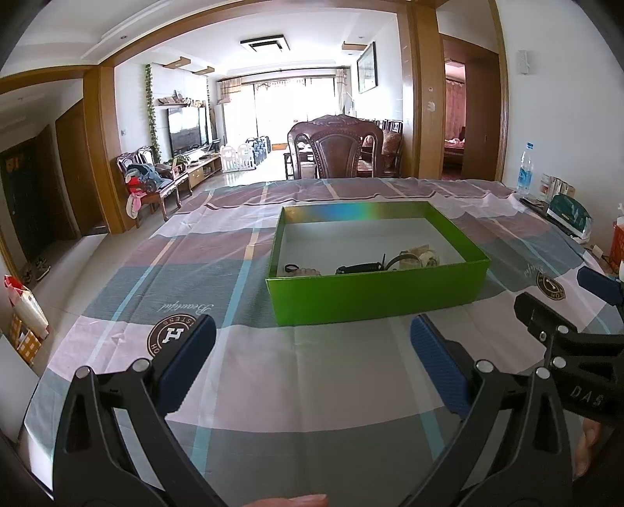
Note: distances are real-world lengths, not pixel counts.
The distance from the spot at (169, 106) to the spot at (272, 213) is 4210 mm.
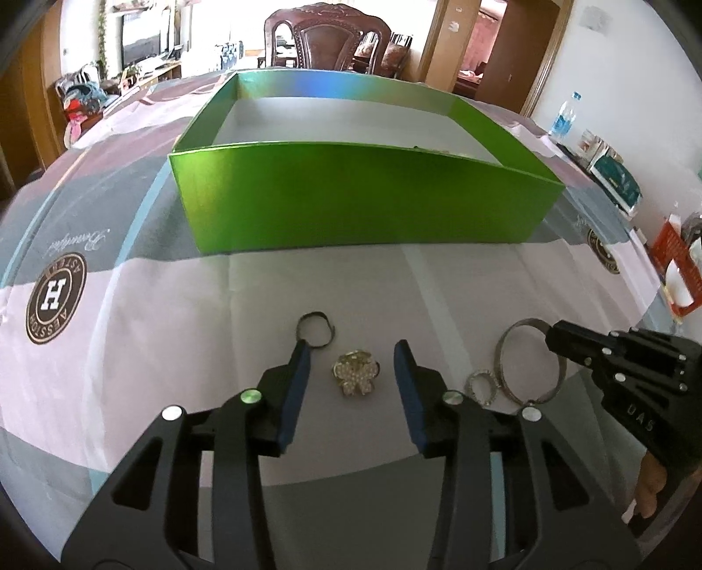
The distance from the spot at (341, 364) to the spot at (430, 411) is 58 mm.
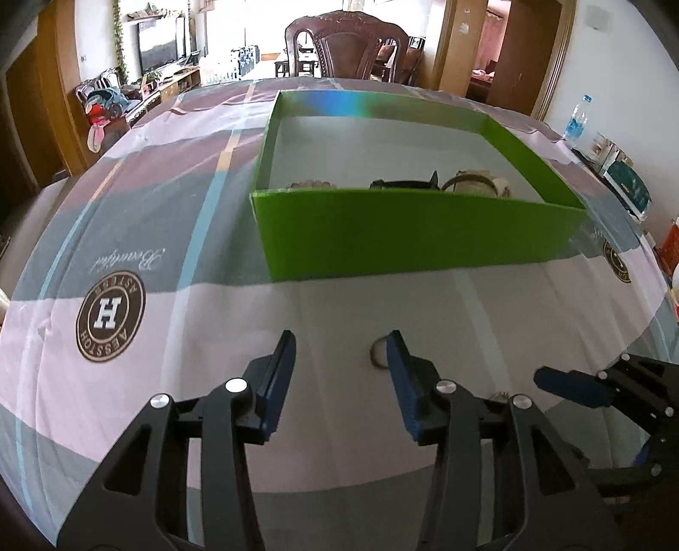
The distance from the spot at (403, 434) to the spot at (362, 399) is 31 mm.
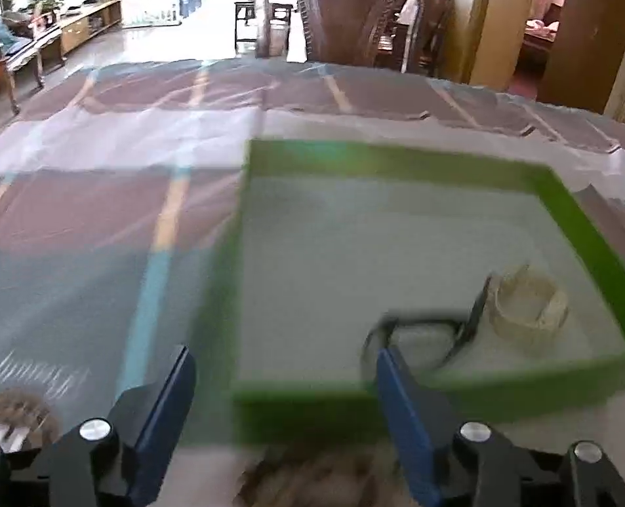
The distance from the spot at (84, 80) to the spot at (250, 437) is 620 mm.
